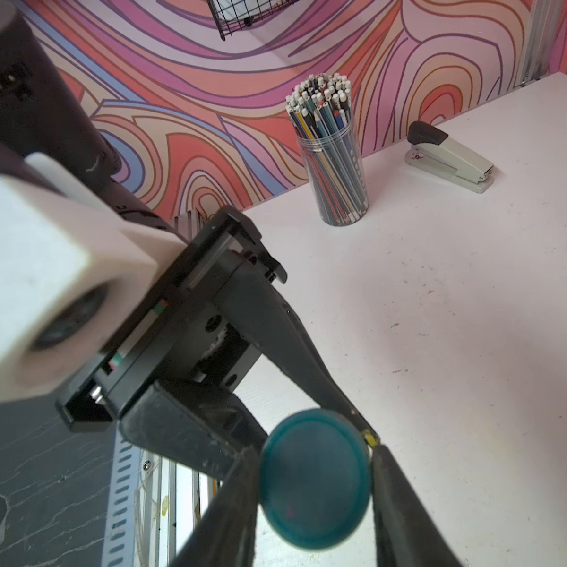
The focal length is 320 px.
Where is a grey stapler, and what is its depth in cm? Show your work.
Position in the image: (438, 154)
Opposite edges: (408, 139), (492, 174)
Span in pixels = sqrt((492 - 408)^2 + (174 - 139)^2) = 91 px
Physical span: about 14.3 cm
Depth = focal length * physical span / span in pixels = 320 * 14.3 / 91 = 50.3 cm
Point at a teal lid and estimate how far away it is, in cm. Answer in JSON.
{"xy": [315, 463], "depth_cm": 9.1}
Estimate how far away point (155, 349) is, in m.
0.121
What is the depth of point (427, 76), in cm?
60.3
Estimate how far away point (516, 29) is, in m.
0.579
